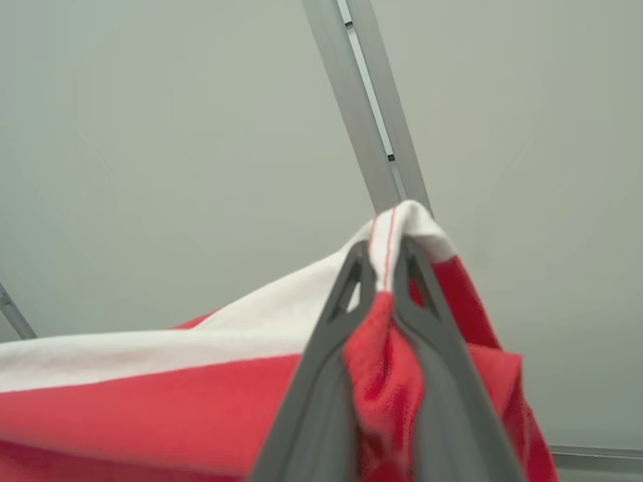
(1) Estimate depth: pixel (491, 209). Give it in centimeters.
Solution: 57.2
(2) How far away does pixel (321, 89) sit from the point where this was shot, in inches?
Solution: 23.0
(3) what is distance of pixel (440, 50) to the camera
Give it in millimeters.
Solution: 507
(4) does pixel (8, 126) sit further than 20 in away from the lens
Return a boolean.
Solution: true
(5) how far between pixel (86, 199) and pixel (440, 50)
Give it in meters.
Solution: 0.689
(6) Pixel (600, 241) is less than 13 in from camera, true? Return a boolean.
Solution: false
